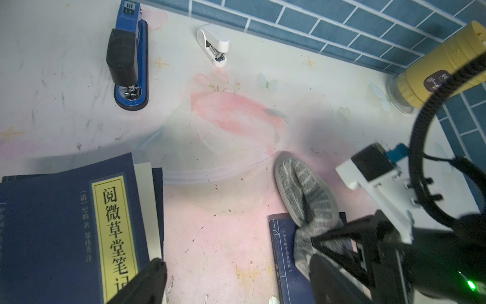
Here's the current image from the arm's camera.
**Question:** Suppose wrapping paper unrolled sideways across the frame reached the blue stapler at (128, 60) first and the small white stapler at (214, 44) second. Which edge, right or left, did it start at?
**Answer:** left

**Question:** Which direction, right or left from the camera's perspective, does the blue stapler at (128, 60) travel if someone pushes it directly toward the small white stapler at (214, 44)?
**Answer:** right

